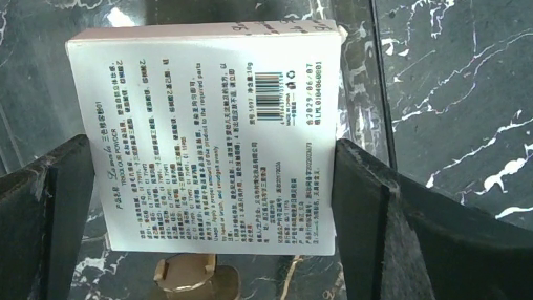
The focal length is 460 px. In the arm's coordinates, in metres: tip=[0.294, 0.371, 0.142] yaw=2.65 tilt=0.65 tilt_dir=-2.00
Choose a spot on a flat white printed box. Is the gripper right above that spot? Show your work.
Flat white printed box: pixel (210, 135)
Where the gripper would land: (211, 146)
Gap right in the image ≈ 0.001 m
Gap up in the image ≈ 0.007 m
Image right, in the arm's axes = (cos(yaw), sin(yaw)) = (cos(2.65), sin(2.65)) = (-0.882, 0.472)
Image up, in the arm's axes = (-sin(yaw), cos(yaw)) = (-0.472, -0.882)
Move = gap right × image right + gap up × image up = 0.001 × (-0.882, 0.472) + 0.007 × (-0.472, -0.882) = (-0.004, -0.006) m
New position = tip + move = (0.294, 0.371) + (-0.004, -0.006) = (0.290, 0.365) m
Distance to move = √((-0.004)² + (-0.006)²) = 0.007 m
Lined up (within 0.02 m)? 0.007 < 0.02, so yes
